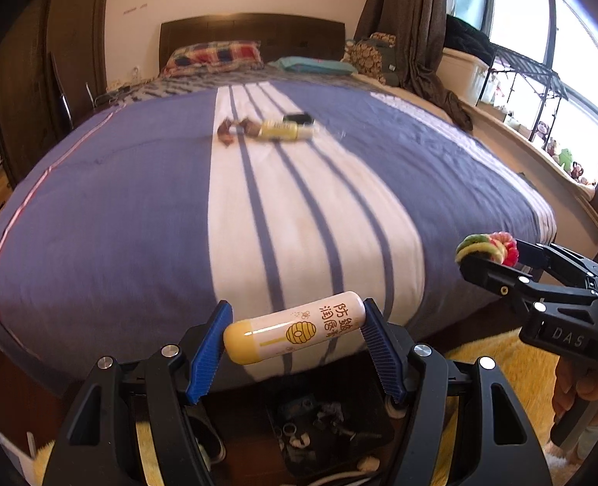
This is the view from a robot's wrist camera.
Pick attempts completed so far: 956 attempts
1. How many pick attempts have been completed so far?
So far, 956 attempts have been completed.
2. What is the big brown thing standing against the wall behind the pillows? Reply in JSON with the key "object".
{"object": "headboard"}
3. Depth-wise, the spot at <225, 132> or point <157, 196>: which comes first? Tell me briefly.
Point <157, 196>.
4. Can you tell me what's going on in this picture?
A black gripper holds a small white and yellow tube in front of a bed with a blue and white striped cover, while another gripper on the right holds something colourful.
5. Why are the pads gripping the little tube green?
The pads gripping the tube are actually blue, not green.
